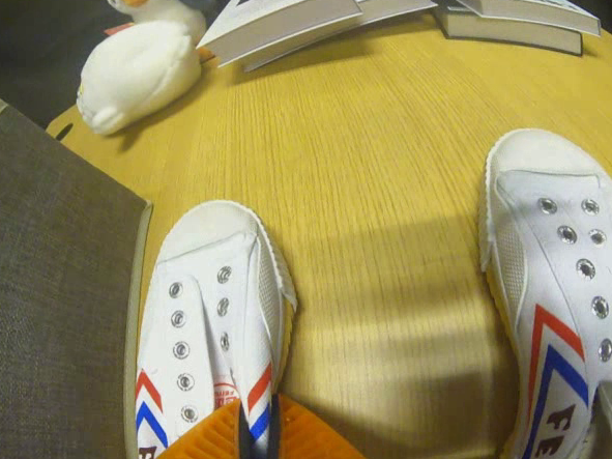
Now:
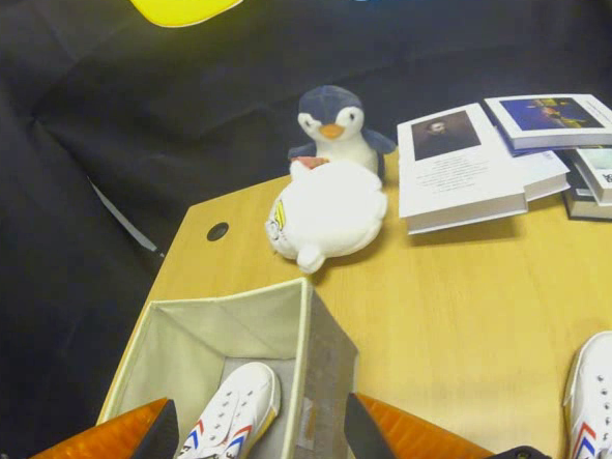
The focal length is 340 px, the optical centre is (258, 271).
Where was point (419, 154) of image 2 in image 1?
[244, 1]
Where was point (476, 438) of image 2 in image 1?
[318, 314]
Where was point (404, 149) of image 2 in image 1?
[231, 3]
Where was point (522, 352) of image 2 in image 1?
[382, 172]
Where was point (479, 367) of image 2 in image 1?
[312, 200]
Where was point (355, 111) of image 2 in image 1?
out of view
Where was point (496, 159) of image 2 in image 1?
out of view
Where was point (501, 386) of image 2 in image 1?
[352, 224]
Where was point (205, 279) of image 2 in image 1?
hidden
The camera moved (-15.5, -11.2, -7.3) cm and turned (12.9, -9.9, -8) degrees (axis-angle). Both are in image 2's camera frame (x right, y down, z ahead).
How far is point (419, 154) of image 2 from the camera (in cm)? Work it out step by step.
In image 1: (244, 1)
Lens distortion: too large to triangulate
Depth ~ 44.6 cm
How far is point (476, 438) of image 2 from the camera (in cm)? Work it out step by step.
In image 1: (318, 314)
Lens distortion: too large to triangulate
Depth ~ 24.1 cm
